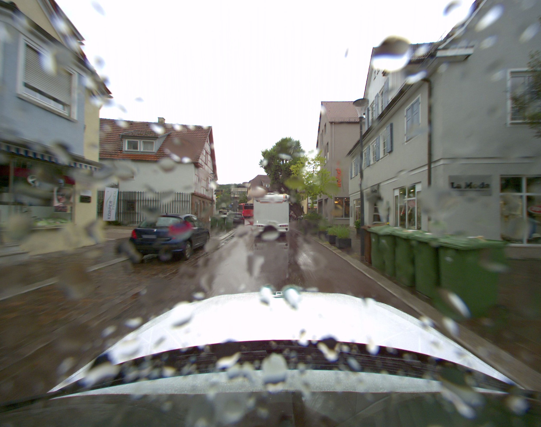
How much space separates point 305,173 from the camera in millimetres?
17109

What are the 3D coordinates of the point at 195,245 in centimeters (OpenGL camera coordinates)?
(-262, -112, -751)

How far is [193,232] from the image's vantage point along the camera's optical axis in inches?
269

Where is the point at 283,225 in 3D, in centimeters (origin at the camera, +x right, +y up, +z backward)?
(82, -75, -1290)

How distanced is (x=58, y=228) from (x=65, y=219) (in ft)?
1.35

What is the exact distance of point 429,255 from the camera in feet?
11.3

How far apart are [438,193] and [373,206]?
6895 mm

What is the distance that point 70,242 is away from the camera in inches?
315

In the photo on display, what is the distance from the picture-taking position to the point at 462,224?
6.43 meters

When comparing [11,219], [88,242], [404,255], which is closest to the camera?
[404,255]

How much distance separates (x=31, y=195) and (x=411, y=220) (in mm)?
14311

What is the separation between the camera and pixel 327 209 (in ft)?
88.2

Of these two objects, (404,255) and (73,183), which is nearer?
(404,255)

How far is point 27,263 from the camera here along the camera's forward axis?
5.81 meters

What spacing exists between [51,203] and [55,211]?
4.25 ft

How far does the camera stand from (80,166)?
7.83 meters

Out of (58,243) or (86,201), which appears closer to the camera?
(58,243)

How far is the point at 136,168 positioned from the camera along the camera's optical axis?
18.7 meters

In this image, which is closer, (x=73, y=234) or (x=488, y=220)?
(x=488, y=220)

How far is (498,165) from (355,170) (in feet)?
36.3

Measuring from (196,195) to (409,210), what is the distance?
56.7 ft

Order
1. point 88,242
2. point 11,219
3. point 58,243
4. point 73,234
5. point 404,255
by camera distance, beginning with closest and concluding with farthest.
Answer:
point 404,255 < point 11,219 < point 58,243 < point 73,234 < point 88,242

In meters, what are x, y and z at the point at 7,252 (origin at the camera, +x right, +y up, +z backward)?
(-7.05, -1.03, -5.98)
